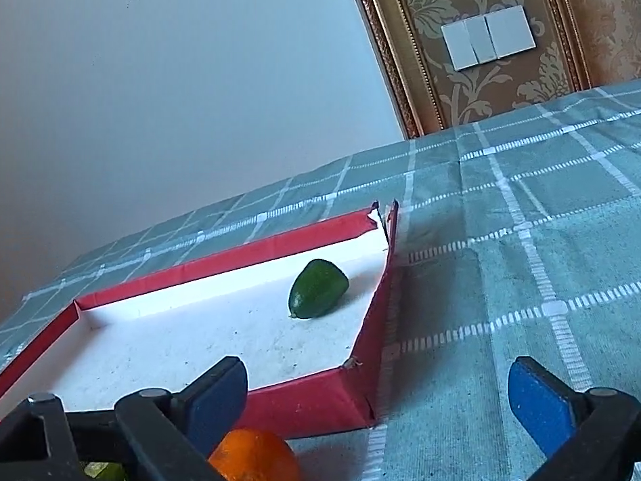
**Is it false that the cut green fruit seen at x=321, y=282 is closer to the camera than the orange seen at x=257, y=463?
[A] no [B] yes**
[B]

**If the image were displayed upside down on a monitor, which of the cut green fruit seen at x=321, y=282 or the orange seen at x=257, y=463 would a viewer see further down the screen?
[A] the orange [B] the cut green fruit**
[B]

